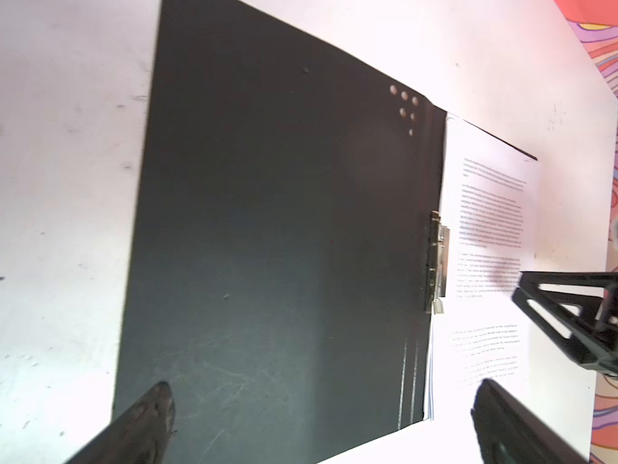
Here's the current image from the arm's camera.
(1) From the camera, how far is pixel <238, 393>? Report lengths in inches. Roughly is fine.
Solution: roughly 8 in
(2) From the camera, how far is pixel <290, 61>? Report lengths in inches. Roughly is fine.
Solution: roughly 9 in
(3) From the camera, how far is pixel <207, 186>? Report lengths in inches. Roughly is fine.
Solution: roughly 8 in
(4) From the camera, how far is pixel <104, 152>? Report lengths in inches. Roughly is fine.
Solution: roughly 7 in
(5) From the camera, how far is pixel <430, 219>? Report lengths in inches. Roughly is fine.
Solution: roughly 12 in
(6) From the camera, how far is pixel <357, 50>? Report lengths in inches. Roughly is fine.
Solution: roughly 10 in
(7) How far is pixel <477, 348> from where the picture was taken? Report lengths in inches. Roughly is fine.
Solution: roughly 14 in
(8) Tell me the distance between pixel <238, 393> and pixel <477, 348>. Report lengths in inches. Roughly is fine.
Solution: roughly 12 in
